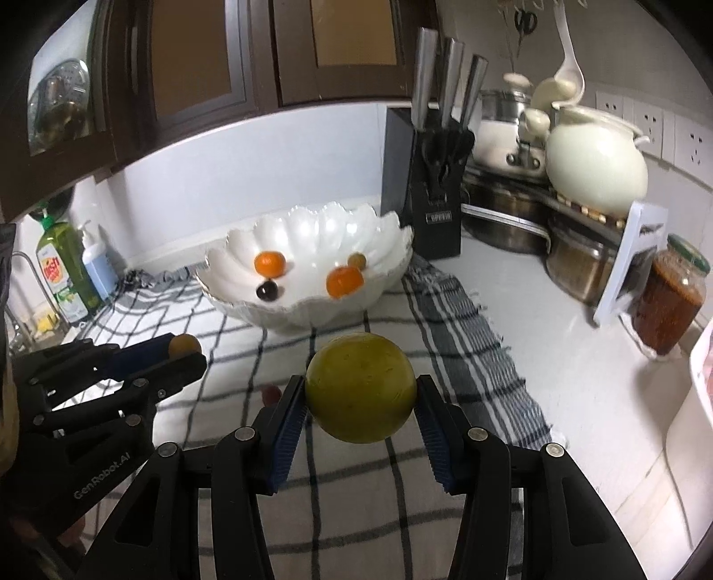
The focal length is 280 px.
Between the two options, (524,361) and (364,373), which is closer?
(364,373)

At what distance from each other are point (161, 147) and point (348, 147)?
375 millimetres

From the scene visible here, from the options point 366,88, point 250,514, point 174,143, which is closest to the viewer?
point 250,514

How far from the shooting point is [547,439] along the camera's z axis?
165 mm

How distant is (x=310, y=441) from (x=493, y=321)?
232mm

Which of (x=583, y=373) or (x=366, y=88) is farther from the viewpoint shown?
(x=366, y=88)

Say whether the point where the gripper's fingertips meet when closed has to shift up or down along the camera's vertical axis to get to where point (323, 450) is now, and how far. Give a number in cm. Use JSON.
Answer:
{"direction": "down", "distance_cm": 7.6}

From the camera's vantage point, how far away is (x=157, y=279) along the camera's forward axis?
430 mm

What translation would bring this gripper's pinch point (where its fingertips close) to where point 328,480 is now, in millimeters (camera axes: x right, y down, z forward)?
(-25, 91, 43)

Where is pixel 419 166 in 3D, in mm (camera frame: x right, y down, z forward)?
(75, -182, 318)

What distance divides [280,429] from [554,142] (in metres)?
0.391

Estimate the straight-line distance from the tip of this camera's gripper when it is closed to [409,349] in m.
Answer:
0.150

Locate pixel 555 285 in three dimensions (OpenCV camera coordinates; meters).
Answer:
(0.293, -0.033, 0.338)

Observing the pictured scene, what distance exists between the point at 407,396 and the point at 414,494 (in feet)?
0.376

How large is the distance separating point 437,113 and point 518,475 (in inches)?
14.03

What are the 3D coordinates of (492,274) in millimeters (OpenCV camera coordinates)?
(194, -48, 371)

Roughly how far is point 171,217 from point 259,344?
0.360m

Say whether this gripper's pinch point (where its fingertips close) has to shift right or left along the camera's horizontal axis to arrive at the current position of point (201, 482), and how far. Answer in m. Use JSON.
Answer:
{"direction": "left", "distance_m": 0.049}

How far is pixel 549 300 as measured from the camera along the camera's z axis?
0.313 m

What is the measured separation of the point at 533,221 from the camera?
364 mm

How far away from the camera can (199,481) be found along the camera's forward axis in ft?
0.198

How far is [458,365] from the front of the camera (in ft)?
0.814

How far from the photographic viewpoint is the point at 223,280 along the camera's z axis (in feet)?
1.127

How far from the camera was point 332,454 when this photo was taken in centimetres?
19.0

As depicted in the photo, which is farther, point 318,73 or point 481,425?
point 318,73

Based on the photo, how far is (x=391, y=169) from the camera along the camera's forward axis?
0.381 metres

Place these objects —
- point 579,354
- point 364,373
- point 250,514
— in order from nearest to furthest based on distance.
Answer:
point 250,514, point 364,373, point 579,354
